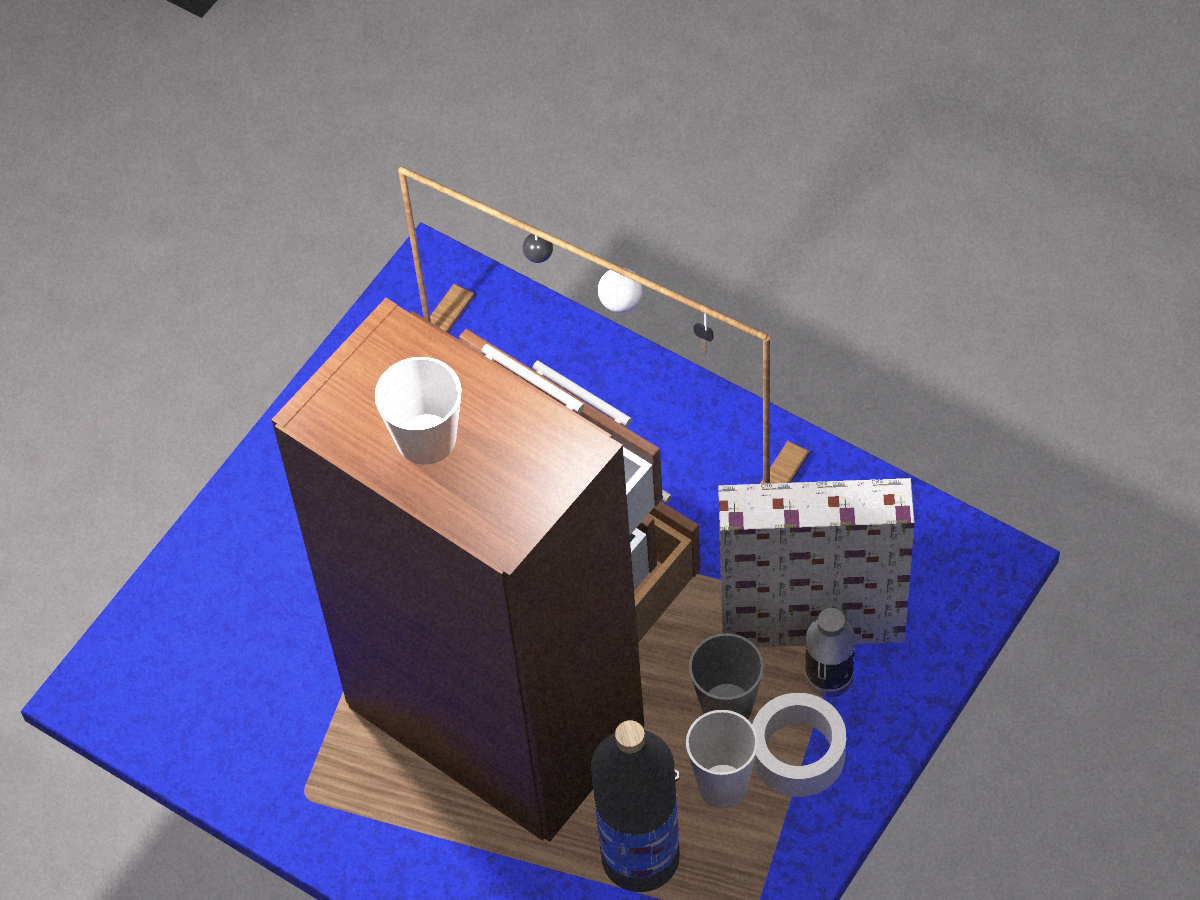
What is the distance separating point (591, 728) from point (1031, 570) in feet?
1.941

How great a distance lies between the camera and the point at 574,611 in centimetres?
306.3

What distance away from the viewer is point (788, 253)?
15.585 feet

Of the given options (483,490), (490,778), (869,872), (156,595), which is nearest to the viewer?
(483,490)

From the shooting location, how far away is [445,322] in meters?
3.749

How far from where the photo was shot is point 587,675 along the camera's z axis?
125.97 inches

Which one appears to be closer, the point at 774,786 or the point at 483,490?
the point at 483,490

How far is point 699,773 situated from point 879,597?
0.957 feet

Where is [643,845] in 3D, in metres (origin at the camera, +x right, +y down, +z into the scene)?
(0.047, 0.426, 3.246)

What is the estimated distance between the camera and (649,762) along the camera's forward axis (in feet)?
10.291

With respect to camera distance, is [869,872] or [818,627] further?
[869,872]

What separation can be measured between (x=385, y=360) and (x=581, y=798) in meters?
0.660

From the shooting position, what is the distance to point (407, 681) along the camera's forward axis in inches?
129.19

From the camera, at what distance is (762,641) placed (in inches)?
137.46

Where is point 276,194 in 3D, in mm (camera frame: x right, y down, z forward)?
(-521, -412, 4858)

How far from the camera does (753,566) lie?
3.339m

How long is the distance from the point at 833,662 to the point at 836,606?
0.224 feet
